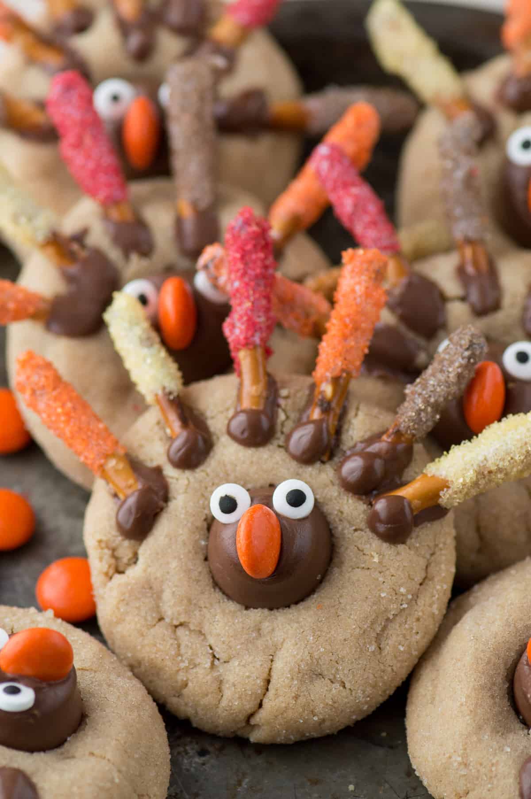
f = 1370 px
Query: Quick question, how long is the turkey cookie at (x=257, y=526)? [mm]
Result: 93 mm
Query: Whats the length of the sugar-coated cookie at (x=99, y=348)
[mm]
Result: 65 mm
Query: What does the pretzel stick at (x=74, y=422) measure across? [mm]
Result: 8 mm
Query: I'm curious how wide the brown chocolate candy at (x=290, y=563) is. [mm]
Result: 22 mm
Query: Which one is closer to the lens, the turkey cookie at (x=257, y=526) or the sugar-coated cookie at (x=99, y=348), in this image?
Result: the turkey cookie
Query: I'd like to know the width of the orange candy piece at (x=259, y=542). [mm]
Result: 7 mm
